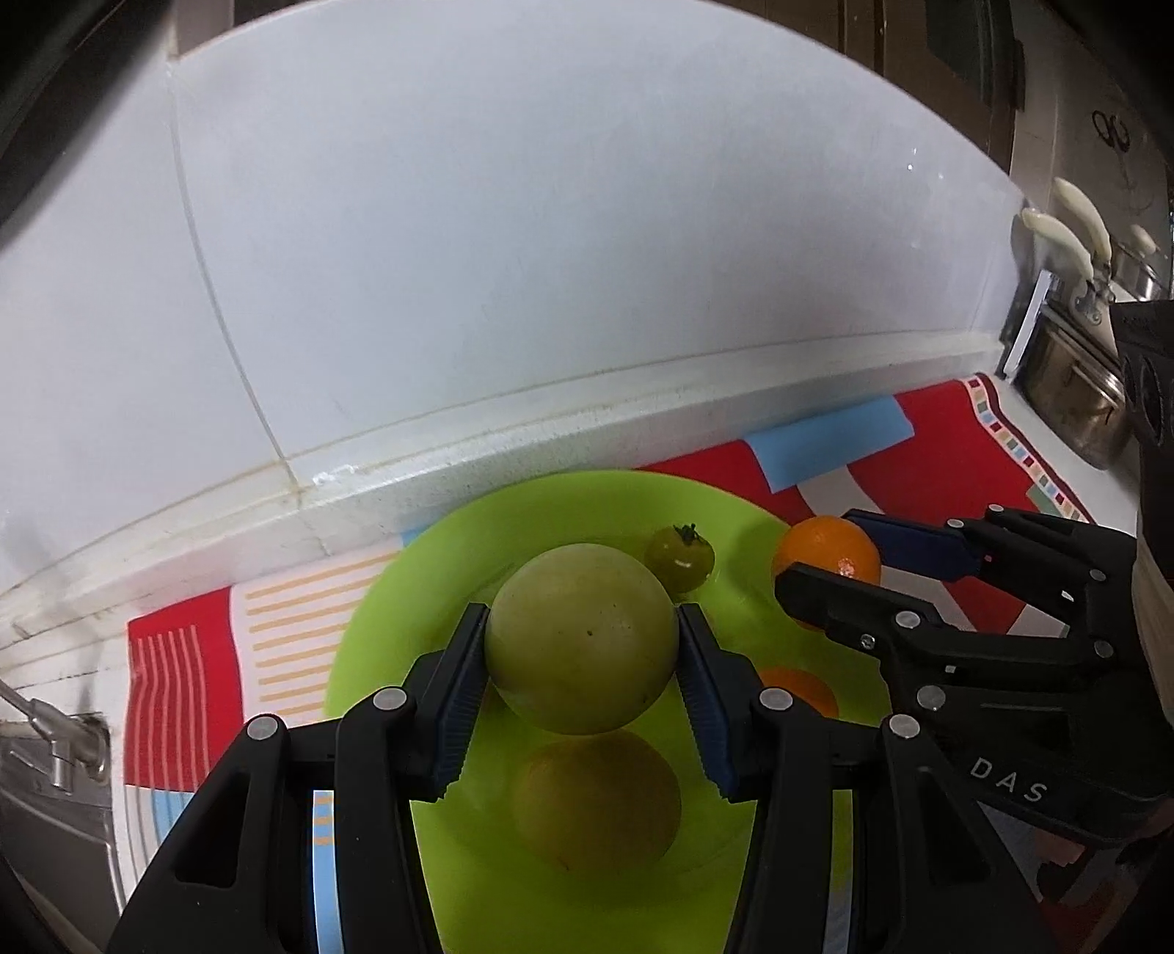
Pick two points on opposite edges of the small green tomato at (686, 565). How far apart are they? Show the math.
True span ≈ 2.9 cm
Edges: (657, 531), (702, 585)
Apparent span = √((702 − 657)² + (585 − 531)²) = 70 px
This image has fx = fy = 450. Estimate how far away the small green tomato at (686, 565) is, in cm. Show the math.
Distance = focal length × true span / apparent span = 450 × 2.9 / 70 = 18.6 cm
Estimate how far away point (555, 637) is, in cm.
8.9
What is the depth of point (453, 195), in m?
0.129
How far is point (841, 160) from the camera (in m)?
0.160
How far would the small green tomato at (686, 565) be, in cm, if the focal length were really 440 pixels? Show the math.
Distance = focal length × true span / apparent span = 440 × 2.9 / 70 = 18.2 cm
